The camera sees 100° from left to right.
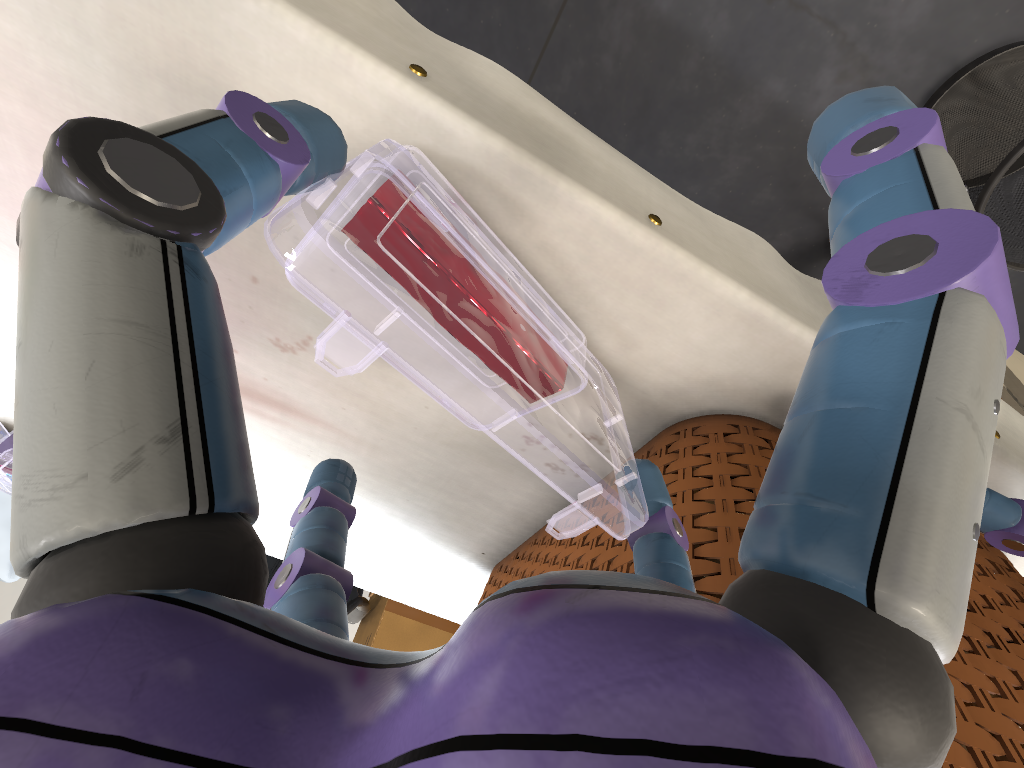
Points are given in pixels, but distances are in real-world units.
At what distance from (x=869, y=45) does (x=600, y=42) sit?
1.425 ft

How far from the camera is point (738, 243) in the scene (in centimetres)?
30.0

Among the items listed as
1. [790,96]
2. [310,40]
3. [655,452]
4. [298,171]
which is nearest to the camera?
[298,171]

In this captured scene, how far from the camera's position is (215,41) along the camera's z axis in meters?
0.214

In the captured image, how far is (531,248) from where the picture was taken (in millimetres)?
259

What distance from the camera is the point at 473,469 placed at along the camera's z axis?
444 millimetres

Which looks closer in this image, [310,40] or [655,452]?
[310,40]

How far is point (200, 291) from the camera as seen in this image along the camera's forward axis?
0.065m

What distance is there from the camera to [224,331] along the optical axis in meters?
0.067

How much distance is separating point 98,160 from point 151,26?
241mm

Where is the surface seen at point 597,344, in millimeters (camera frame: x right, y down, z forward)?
(59, -27, 301)

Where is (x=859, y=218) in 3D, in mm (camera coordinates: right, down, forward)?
(65, -31, 81)

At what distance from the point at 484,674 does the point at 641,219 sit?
0.256 metres

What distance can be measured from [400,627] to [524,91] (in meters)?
1.178

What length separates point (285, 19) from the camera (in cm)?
20.3

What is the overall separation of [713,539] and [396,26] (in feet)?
1.110

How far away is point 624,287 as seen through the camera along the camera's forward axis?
0.872ft

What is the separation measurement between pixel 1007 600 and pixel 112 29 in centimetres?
61.9

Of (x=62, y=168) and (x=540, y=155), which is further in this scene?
(x=540, y=155)

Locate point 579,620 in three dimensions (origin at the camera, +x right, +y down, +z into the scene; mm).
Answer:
(5, 16, 30)

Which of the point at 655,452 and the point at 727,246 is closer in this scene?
the point at 727,246

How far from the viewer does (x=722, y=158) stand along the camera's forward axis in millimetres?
864

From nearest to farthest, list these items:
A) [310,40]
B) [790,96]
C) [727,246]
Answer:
[310,40], [727,246], [790,96]
